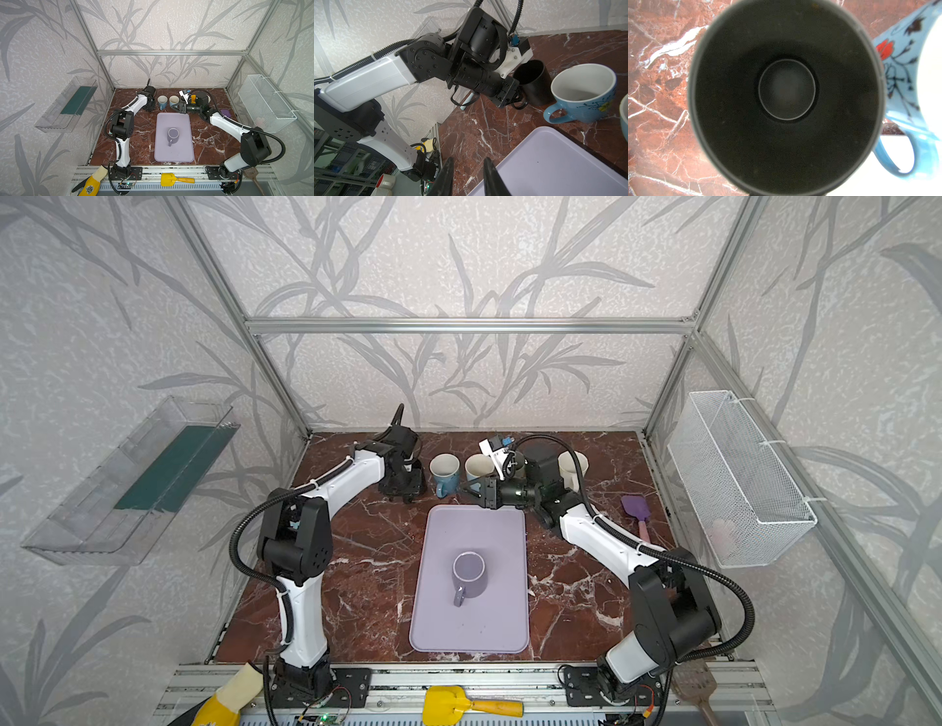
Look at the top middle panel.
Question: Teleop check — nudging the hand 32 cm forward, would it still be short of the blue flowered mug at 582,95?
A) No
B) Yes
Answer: A

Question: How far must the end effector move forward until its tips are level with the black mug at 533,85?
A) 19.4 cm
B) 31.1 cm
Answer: A

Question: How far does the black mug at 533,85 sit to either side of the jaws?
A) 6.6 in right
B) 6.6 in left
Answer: A

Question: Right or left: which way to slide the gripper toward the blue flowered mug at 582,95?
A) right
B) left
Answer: A

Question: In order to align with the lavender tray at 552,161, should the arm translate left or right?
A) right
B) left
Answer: A

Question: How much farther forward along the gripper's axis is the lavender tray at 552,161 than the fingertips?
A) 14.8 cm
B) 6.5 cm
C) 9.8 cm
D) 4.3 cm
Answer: C

